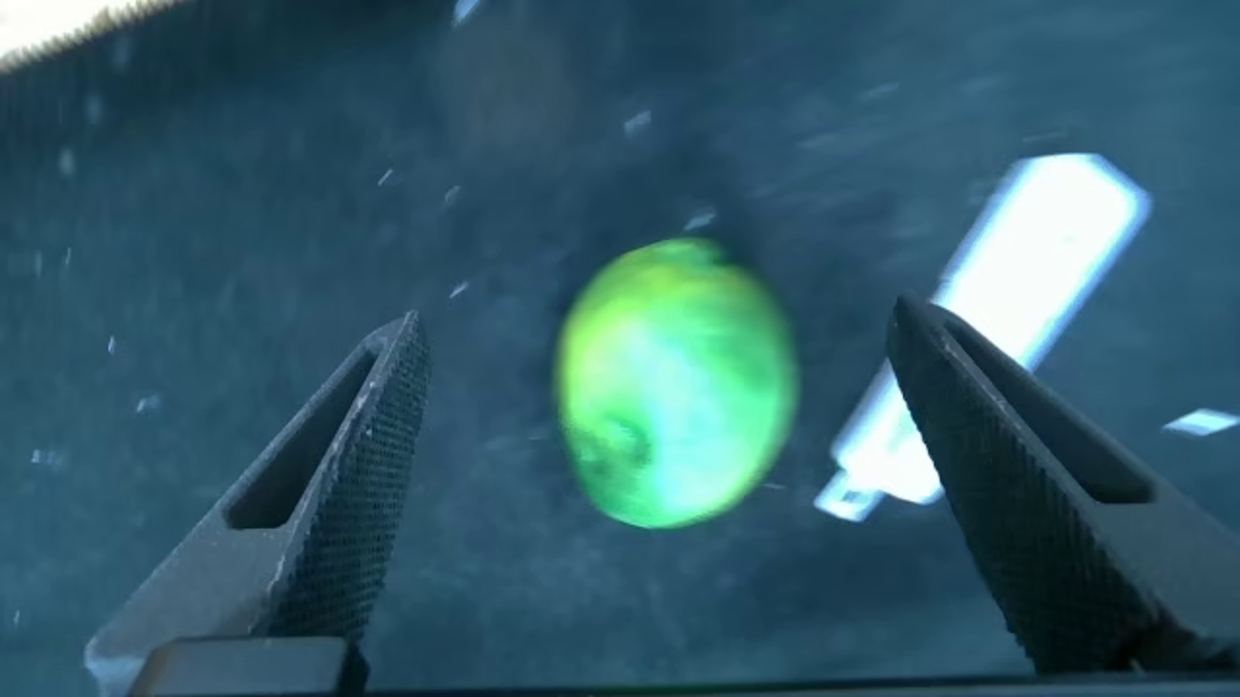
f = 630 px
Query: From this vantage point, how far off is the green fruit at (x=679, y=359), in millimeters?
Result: 149 millimetres
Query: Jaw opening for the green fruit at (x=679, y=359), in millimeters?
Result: 62 millimetres
